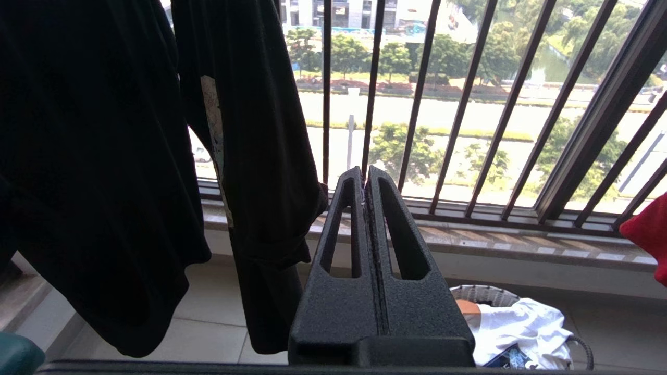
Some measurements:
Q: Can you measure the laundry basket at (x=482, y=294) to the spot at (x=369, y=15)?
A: 82.2 centimetres
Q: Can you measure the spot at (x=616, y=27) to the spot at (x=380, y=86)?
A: 58.9 centimetres
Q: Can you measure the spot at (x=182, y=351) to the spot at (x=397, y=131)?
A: 101.2 centimetres
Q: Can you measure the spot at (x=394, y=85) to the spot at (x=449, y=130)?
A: 22.5 centimetres
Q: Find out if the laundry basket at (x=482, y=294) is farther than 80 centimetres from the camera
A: yes
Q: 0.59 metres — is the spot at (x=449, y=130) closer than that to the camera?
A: no
